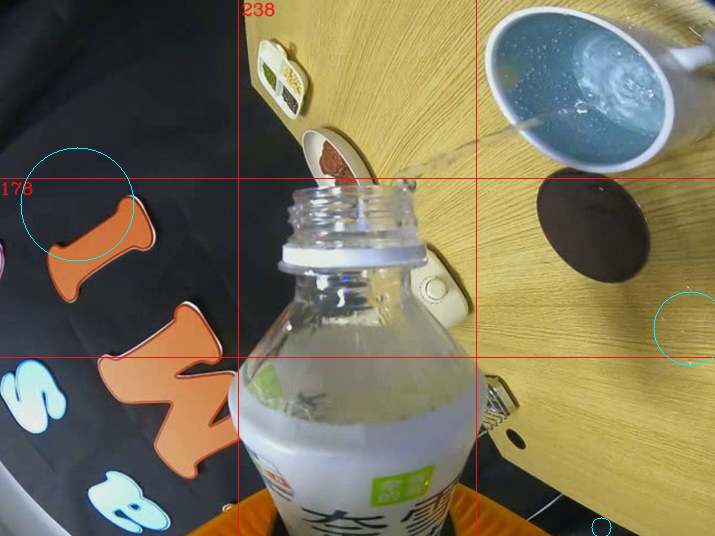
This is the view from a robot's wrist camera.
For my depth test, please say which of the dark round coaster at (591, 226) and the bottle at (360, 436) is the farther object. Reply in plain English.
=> Probably the dark round coaster.
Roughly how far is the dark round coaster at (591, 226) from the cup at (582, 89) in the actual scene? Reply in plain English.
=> Roughly 134 mm.
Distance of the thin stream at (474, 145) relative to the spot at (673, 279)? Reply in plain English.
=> I get 211 mm.
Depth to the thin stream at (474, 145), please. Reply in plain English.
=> Roughly 307 mm.
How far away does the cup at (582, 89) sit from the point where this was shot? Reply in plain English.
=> Maybe 146 mm.
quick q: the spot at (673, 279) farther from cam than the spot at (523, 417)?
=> Nope.
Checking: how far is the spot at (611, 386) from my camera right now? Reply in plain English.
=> The spot at (611, 386) sits about 292 mm away.
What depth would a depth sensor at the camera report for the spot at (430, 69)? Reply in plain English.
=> 282 mm.
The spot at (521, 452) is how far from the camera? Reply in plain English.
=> It's about 529 mm away.
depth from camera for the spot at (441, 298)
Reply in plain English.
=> 432 mm or so.
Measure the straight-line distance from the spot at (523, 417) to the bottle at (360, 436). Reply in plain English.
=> 530 mm or so.
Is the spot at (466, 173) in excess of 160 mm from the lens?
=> Yep.
